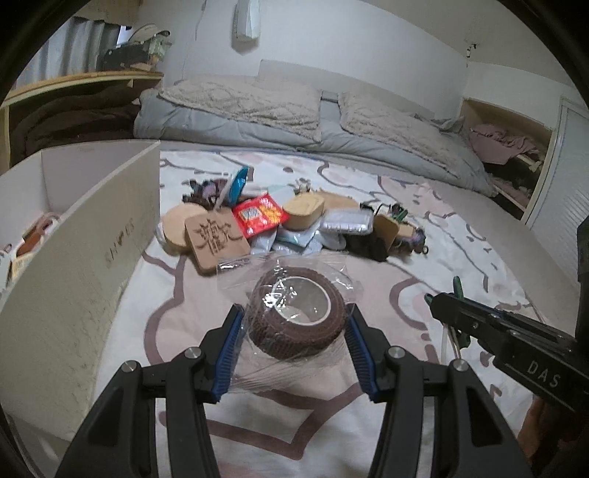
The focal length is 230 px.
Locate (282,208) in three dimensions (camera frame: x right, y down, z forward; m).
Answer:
(-0.013, -0.059, 0.302)

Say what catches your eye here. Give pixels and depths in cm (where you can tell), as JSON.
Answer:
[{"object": "brown tape roll", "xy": [298, 313], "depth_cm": 9.8}, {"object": "wooden shelf", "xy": [74, 81]}, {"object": "silver packet", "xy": [344, 223], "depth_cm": 29.8}, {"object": "open white box", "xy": [92, 235]}, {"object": "engraved wooden tag", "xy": [217, 235], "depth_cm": 25.3}, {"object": "red snack packet", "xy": [260, 215], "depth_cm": 28.8}]

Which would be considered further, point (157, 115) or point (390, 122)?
point (390, 122)

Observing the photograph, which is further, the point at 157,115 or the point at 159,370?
the point at 157,115

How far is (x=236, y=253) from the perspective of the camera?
0.820ft

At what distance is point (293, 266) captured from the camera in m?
0.12

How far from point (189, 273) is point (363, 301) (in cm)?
19.2

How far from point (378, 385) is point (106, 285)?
0.20 m

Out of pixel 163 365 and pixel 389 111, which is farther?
pixel 389 111

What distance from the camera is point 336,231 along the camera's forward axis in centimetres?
29.8

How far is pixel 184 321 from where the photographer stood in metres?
0.18

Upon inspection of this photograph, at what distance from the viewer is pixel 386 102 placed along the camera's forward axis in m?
1.06

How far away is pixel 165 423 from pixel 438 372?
163 millimetres

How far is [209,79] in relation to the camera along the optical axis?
72.2 centimetres

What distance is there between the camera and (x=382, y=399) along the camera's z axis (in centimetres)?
6.3

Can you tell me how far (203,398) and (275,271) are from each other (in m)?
0.07

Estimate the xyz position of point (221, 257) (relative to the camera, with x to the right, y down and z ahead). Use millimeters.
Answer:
(-78, 5, 242)

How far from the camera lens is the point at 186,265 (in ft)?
0.78
